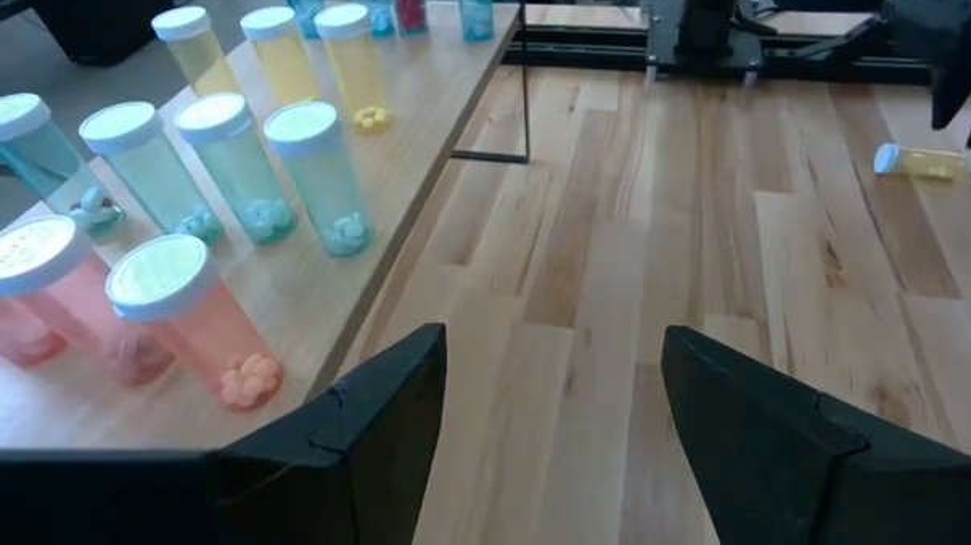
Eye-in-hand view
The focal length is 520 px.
### If a horizontal line sweeps down the photo from its top edge, which would it touch first, the white cap at <44, 246> or the yellow bottle at <269, 23>?
the yellow bottle

### For the yellow bottle at <269, 23> and the white cap at <44, 246> to be equally far from the camera by moving only the yellow bottle at <269, 23>, should the yellow bottle at <269, 23> go away from the camera or toward the camera?
toward the camera

### To remove the yellow bottle at <269, 23> from the shot by discarding one half, right or left, which half goes?
left

### Looking from the camera, on which side of the yellow bottle at <269, 23> would you find the white cap at <44, 246>, left or right?
left

### When the gripper slides sideways to push the white cap at <44, 246>, which side of the gripper trails, left or right, from the camera's view?
right

